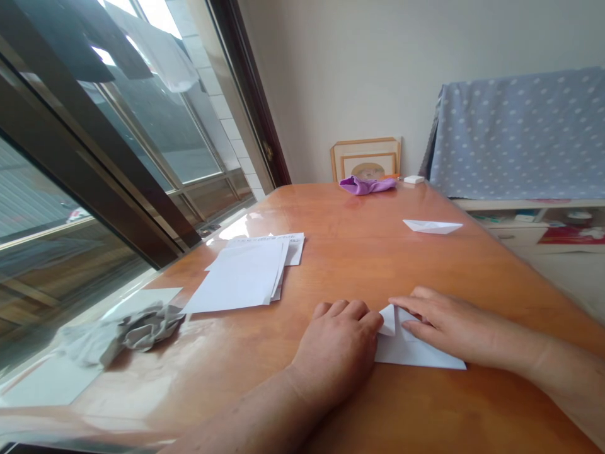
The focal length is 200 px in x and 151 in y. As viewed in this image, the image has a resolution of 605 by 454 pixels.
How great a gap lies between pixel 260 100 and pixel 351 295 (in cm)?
135.4

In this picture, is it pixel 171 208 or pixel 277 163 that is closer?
pixel 171 208

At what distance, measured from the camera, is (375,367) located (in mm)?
228

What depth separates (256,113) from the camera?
116.9 cm

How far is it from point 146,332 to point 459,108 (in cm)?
150.8

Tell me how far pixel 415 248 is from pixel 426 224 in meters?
0.107

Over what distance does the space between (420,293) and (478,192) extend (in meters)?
1.379

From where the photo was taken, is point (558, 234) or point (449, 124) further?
point (558, 234)

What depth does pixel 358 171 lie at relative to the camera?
1.426 m

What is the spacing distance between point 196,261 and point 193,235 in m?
0.234

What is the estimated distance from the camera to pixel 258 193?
154.1 cm

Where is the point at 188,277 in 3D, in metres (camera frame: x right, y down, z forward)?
(-0.260, 0.157, 0.523)

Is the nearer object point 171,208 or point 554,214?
point 171,208

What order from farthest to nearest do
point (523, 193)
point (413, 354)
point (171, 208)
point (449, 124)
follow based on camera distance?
point (523, 193) > point (449, 124) > point (171, 208) > point (413, 354)

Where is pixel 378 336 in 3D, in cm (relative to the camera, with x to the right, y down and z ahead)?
(10.1, 19.5, 24.7)

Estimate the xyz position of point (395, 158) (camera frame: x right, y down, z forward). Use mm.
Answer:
(653, -635, 1335)

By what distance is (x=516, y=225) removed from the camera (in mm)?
1098

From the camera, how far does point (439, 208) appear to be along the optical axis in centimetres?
64.8

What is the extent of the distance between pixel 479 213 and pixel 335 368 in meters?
1.661

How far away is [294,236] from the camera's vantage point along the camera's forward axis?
22.61 inches

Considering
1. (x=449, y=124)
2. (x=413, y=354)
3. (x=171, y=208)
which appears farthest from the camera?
(x=449, y=124)

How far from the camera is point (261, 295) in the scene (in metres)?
0.369

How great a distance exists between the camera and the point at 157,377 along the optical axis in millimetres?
293
